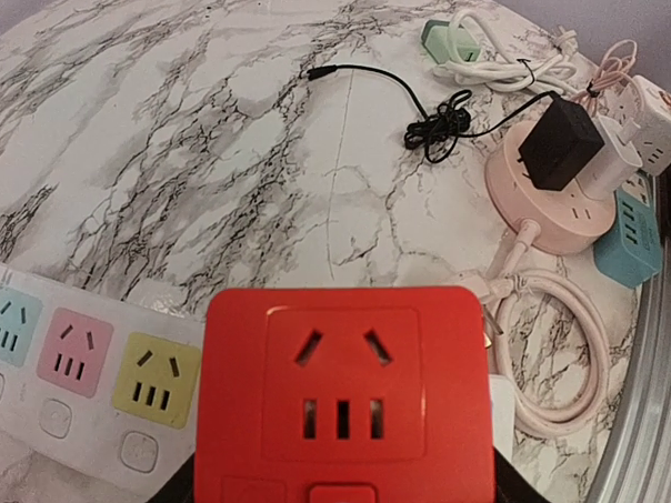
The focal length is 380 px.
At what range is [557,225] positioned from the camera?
0.20 meters

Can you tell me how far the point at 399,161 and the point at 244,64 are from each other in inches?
5.86

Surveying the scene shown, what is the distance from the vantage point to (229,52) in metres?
0.28

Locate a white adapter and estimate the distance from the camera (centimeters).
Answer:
(614,158), 18.6 centimeters

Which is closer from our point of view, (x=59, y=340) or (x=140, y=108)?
(x=59, y=340)

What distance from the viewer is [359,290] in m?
0.08

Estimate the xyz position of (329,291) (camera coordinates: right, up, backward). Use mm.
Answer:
(-1, -8, -77)

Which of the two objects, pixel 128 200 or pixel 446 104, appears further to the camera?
pixel 446 104

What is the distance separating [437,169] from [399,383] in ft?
0.66

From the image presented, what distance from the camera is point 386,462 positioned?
0.06 m

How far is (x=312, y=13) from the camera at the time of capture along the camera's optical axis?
32.2cm

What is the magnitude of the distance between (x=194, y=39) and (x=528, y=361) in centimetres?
35.7

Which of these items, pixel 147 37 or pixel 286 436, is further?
pixel 147 37

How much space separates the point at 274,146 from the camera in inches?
9.21

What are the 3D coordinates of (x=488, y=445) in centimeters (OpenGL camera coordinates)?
(2.9, -3.8, -6.2)

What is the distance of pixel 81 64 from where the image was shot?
0.843 ft

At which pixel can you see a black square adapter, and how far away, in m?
[560,143], 0.183 m

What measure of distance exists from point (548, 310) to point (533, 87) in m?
0.22

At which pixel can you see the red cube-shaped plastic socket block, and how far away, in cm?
(344,396), 6.7 cm

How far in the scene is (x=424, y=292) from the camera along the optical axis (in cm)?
7.6
